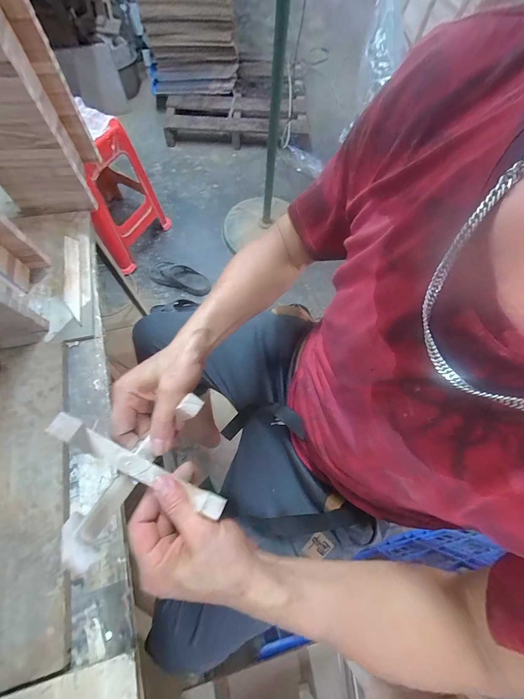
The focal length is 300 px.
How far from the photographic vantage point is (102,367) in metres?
0.525

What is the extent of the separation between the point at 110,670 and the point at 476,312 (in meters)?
0.556

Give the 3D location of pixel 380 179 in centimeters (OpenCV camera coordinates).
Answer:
(9.4, -13.5, 23.5)

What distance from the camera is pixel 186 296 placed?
1.275m

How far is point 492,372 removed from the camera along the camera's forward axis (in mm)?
155

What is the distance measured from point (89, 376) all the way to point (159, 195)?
1.219 metres

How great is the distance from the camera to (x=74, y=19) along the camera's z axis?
1.316 meters

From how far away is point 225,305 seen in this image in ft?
1.250

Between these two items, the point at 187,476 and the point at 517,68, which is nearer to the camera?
the point at 517,68

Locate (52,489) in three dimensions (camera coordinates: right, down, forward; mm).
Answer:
(-308, 205, 435)

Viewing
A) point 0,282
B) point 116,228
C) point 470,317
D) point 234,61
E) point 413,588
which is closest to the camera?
point 470,317

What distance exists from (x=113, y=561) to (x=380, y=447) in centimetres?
41.1

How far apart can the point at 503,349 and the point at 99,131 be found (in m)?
1.234

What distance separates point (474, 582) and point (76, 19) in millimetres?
2243

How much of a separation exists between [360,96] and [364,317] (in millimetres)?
1377

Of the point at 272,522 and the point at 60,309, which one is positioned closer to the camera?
the point at 272,522

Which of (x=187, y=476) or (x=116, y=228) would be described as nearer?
(x=187, y=476)

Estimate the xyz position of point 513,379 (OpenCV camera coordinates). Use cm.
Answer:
(12.6, 1.5, 14.9)

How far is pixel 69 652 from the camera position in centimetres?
37.8

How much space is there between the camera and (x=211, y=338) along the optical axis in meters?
0.364

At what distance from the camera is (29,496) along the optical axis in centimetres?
42.8

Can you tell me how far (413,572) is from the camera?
0.294 metres

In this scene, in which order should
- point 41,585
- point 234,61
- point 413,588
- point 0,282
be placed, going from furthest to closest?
point 234,61 → point 0,282 → point 41,585 → point 413,588
